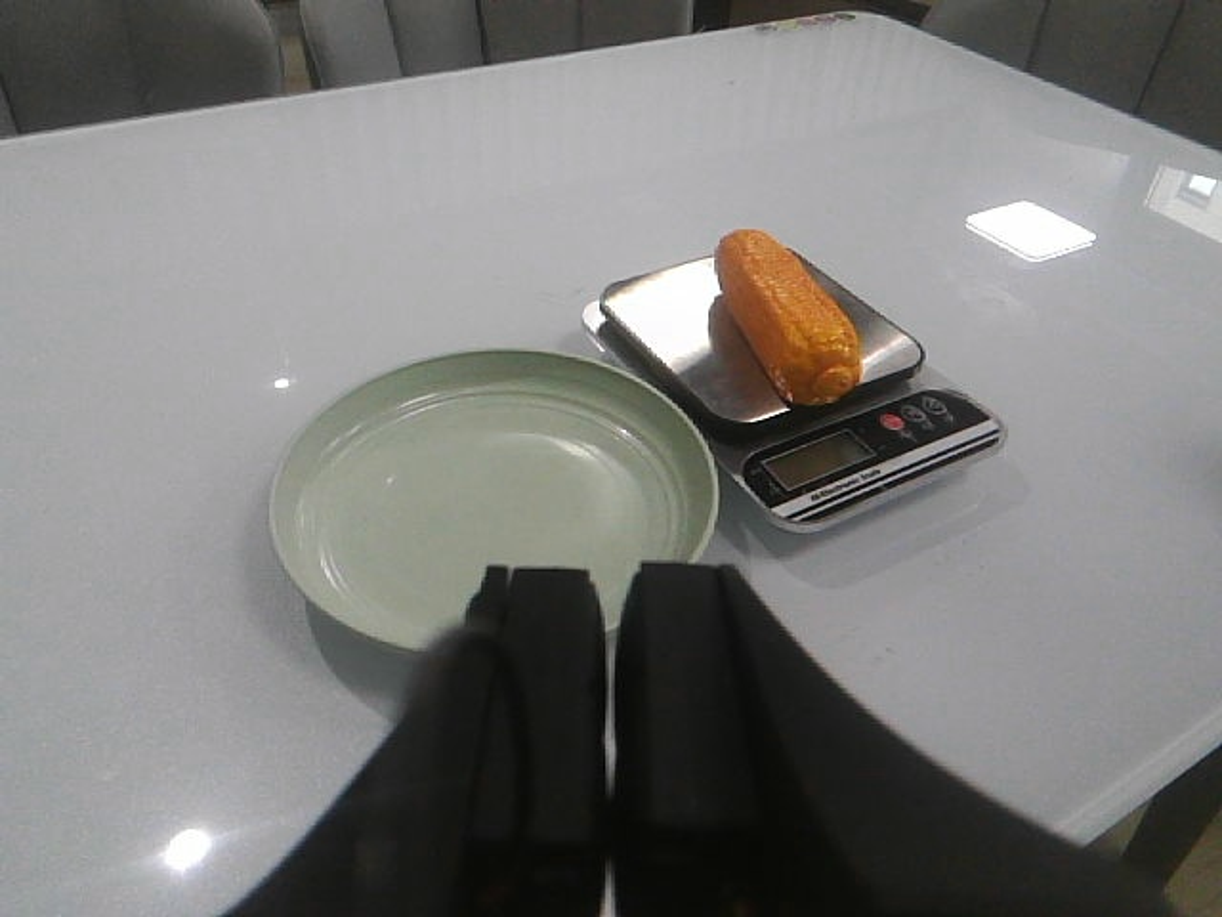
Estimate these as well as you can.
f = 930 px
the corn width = 4.4 cm
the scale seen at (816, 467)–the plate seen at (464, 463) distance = 16.9 cm
